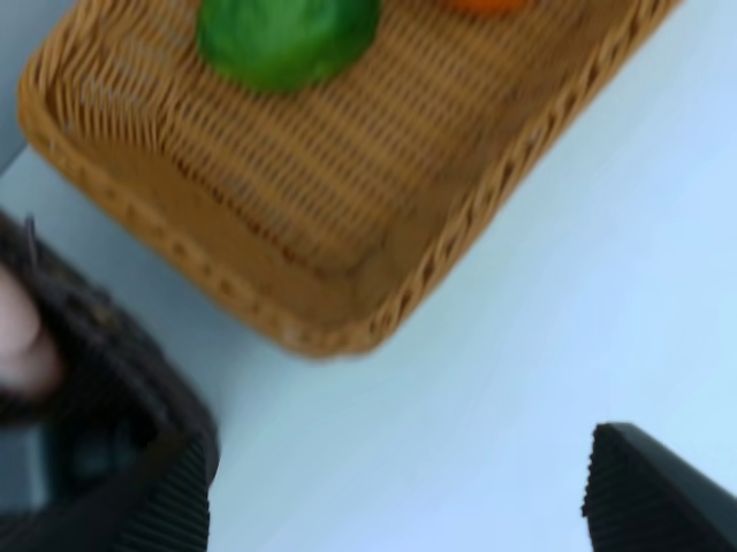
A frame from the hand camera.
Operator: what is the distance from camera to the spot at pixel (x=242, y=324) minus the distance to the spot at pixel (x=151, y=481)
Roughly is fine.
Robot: by 9 inches
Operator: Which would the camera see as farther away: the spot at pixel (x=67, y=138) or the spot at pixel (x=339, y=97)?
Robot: Probably the spot at pixel (x=339, y=97).
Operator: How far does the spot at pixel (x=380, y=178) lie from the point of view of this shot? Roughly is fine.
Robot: It's roughly 13 inches from the lens.
